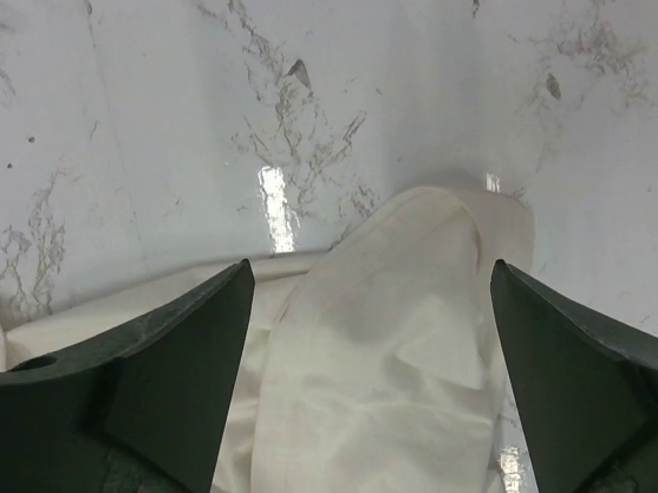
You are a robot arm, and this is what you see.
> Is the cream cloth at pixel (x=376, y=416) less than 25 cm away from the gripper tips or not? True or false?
True
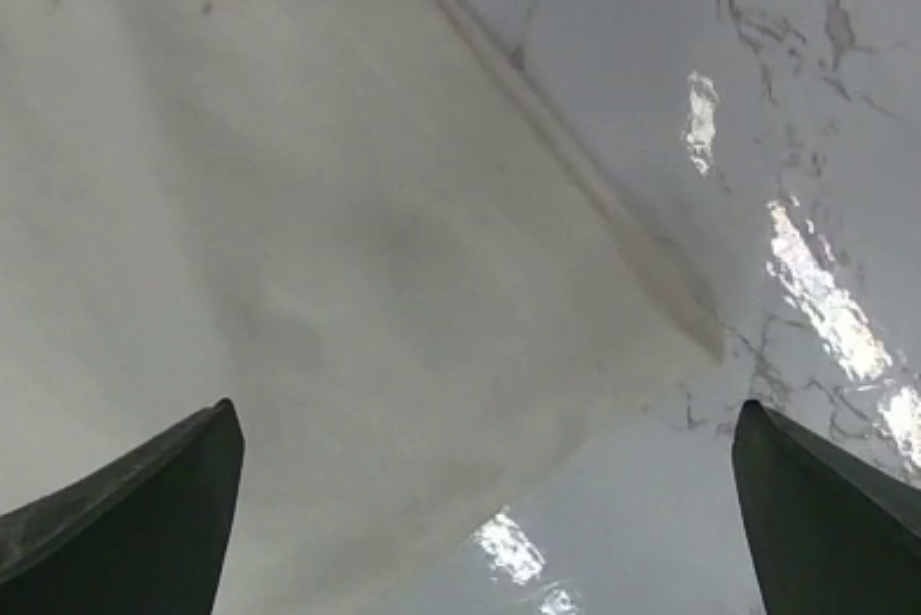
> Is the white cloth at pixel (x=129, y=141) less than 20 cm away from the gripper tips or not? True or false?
True
